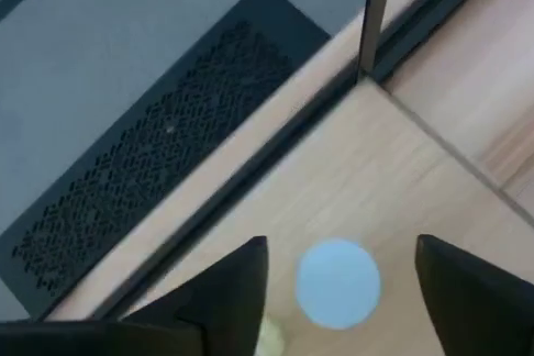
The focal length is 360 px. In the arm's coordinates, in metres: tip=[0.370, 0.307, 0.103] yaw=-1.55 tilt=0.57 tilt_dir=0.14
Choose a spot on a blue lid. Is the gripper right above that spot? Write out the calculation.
Blue lid: at (337, 281)
Where the gripper would land: (341, 252)
Gap right in the picture ≈ -0.001 m
Gap up in the picture ≈ -0.008 m
Picture right, in the arm's axes = (cos(yaw), sin(yaw)) = (cos(-1.55), sin(-1.55)) = (0.021, -1.000)
Picture up, in the arm's axes = (-sin(yaw), cos(yaw)) = (1.000, 0.021)
Move = gap right * picture right + gap up * picture up = -0.001 * (0.021, -1.000) + (-0.008) * (1.000, 0.021) = (-0.008, 0.001) m
Goal = tip + move = (0.370, 0.307) + (-0.008, 0.001) = (0.362, 0.308) m
Distance to move = sqrt((-0.008)^2 + 0.001^2) = 0.008 m
Lined up (within 0.02 m)? 0.008 < 0.02, so yes
